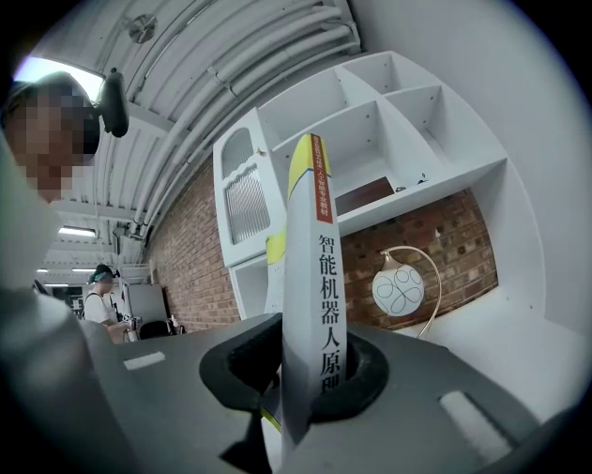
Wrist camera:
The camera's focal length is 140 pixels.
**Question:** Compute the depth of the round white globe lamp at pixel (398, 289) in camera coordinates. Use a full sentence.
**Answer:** The round white globe lamp at pixel (398, 289) lies at roughly 0.272 m from the camera.

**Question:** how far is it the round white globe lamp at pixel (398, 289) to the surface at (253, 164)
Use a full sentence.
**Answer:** The Euclidean distance from the round white globe lamp at pixel (398, 289) to the surface at (253, 164) measures 0.585 m.

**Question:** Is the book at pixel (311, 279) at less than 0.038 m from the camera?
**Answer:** No

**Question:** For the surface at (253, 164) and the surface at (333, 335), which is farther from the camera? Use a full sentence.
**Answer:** Comparing the surface at (253, 164) with the surface at (333, 335), the object at greater depth is the surface at (253, 164).

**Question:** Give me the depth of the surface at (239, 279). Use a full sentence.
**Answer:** The surface at (239, 279) appears at a camera distance of 0.495 m.

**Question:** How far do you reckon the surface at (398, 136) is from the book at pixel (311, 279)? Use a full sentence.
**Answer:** The distance from the surface at (398, 136) to the book at pixel (311, 279) is 0.530 m.

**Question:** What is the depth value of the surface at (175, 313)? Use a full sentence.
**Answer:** Seen from the camera, the surface at (175, 313) lies at a depth of 1.443 m.

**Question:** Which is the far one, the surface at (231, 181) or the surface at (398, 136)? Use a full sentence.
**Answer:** Of the surface at (231, 181) and the surface at (398, 136), the more remote from the camera is the surface at (231, 181).

